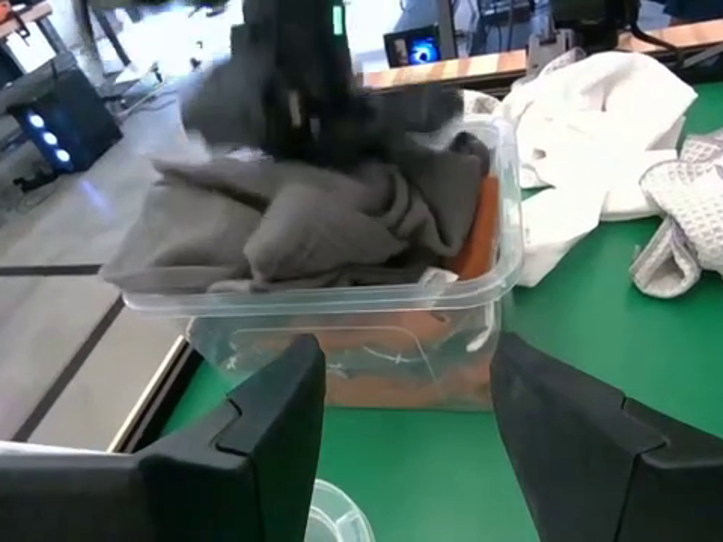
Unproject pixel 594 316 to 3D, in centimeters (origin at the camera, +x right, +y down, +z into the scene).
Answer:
(18.8, 3.7, 39.2)

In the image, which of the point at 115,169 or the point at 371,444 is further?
the point at 115,169

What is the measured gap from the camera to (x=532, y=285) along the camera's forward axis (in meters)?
0.423

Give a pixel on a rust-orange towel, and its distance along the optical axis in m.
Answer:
[481, 243], 0.299 m

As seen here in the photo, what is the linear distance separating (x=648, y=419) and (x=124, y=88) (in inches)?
174.28

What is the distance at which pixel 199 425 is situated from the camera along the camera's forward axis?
0.217ft

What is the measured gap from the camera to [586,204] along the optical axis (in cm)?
44.7

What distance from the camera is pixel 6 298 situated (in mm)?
2252

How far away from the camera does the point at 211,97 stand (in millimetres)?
248

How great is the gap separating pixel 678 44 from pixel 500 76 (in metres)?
0.233

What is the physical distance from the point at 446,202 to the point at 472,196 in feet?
0.056

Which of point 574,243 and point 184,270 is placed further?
point 574,243

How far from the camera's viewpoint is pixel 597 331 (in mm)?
381

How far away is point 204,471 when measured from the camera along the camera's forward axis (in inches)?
1.75

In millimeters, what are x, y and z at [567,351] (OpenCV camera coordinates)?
(159, 63, 376)

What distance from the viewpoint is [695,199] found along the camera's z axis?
0.375 metres

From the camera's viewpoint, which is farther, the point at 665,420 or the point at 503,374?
the point at 503,374

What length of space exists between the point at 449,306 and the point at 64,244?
272.8 centimetres
